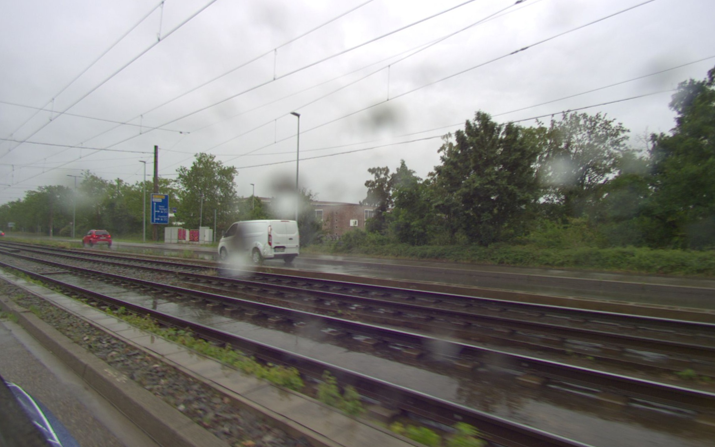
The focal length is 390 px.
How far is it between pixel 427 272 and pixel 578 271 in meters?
5.25

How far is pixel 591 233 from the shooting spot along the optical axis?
2097 cm

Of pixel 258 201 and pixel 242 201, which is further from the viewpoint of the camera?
pixel 258 201

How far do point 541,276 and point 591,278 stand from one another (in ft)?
4.44

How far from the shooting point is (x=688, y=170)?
15.8m

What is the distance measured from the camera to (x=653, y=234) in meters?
19.9

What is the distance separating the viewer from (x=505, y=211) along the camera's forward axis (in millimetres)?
16643

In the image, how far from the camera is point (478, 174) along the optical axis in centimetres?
1787

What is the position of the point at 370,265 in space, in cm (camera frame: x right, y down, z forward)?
(58, 180, 1722)

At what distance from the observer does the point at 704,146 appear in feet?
57.5

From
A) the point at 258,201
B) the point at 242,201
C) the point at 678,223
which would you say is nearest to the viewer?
the point at 678,223

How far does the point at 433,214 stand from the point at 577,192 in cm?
2102

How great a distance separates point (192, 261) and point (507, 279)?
13.5 metres

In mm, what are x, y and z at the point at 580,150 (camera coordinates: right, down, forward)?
(22114, -7026, 39128)

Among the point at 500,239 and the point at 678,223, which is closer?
the point at 500,239

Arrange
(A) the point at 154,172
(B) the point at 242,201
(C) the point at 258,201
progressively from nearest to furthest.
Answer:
1. (A) the point at 154,172
2. (B) the point at 242,201
3. (C) the point at 258,201

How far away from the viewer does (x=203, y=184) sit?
197 ft

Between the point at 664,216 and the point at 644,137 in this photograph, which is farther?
the point at 644,137

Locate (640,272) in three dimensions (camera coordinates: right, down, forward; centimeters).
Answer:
(907, 154, 1269)

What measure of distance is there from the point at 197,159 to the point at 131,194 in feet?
46.2

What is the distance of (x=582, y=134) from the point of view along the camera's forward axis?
39.7 m

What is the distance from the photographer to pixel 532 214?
17575 millimetres

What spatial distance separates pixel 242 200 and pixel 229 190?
3.19 metres
